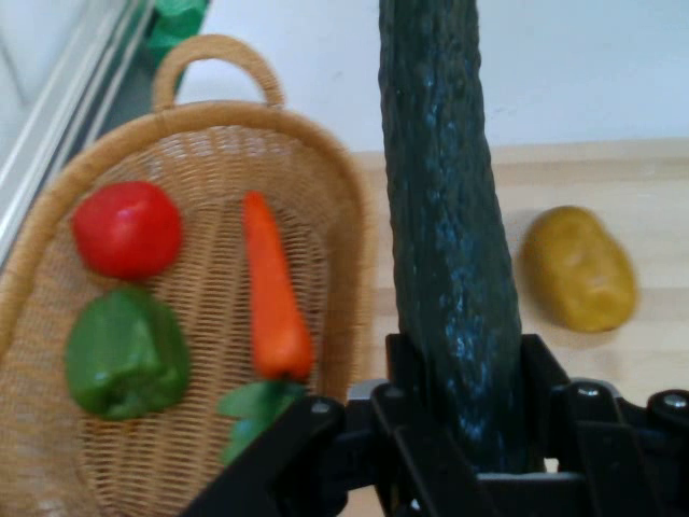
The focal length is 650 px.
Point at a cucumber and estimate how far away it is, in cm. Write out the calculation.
Pixel: (447, 215)
Endpoints: (393, 245), (502, 229)
Size in pixels = √((502 - 393)² + (245 - 229)²) = 110 px
Real size ≈ 3.0 cm
Distance = focal length × real size / size in pixels = 650 × 3.0 / 110 = 17.7 cm
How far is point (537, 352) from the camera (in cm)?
16.2
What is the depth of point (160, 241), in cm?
48.9
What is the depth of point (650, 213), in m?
0.499
